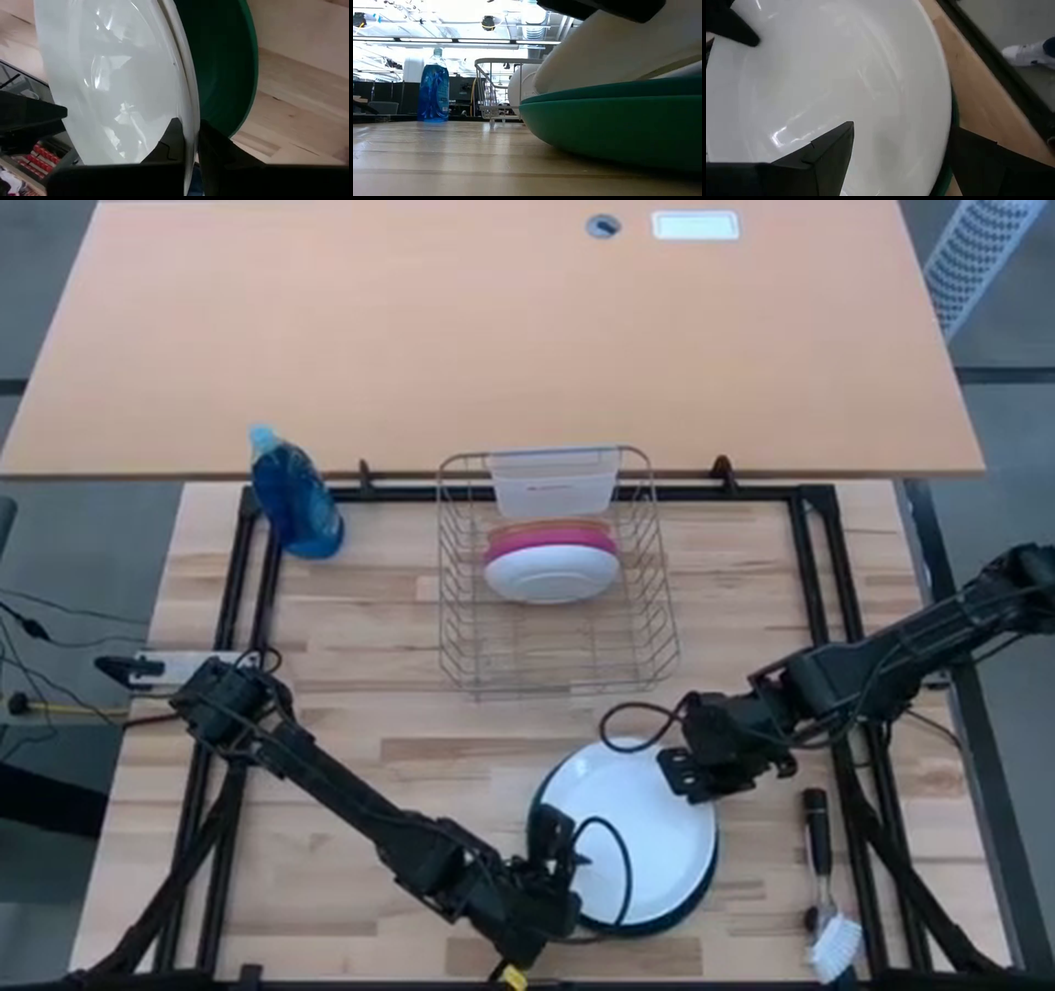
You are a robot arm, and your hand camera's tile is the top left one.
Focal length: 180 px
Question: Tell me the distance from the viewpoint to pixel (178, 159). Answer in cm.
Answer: 6 cm

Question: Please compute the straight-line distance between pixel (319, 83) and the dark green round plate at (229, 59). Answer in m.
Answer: 0.08 m

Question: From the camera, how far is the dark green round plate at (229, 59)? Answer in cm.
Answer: 17 cm

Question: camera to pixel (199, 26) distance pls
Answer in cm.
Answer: 17 cm

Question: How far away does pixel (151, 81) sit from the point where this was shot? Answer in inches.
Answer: 6 in

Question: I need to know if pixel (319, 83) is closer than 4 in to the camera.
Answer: no

